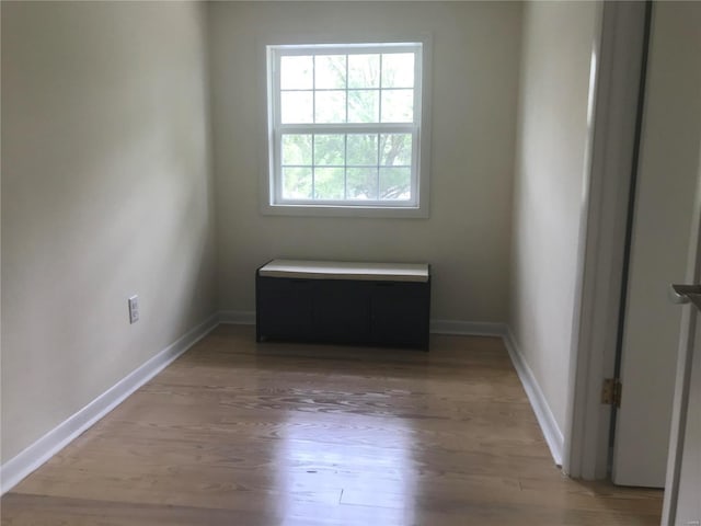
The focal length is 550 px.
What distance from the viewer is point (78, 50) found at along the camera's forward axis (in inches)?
86.8

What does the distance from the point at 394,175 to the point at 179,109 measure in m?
1.43

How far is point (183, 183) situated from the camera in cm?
329

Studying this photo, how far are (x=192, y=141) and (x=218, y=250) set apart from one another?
81 centimetres

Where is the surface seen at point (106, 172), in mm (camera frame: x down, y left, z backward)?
(-402, 1085, -2445)

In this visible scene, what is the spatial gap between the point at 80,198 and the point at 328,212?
1.74 metres

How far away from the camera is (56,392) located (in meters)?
2.16

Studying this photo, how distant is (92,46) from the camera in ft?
7.54

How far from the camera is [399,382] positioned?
9.42 ft

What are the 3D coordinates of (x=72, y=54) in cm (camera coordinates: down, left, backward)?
(-82, 110, -217)

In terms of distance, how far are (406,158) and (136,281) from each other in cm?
189

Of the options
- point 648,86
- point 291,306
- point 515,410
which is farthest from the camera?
point 291,306

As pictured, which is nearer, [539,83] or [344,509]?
[344,509]

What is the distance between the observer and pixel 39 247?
6.63ft

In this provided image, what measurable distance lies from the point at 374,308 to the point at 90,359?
1.62m

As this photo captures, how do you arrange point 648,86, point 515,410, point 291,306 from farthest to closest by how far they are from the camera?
point 291,306 → point 515,410 → point 648,86

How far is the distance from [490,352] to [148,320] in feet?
6.56

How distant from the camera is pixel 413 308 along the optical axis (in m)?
3.33

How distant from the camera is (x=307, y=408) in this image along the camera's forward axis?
256 cm

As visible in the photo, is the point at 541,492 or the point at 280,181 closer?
the point at 541,492

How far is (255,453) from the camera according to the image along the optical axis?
215 centimetres

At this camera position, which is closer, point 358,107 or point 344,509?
point 344,509

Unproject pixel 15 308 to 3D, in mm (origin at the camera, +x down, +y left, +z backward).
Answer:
(159, 1167, -1915)
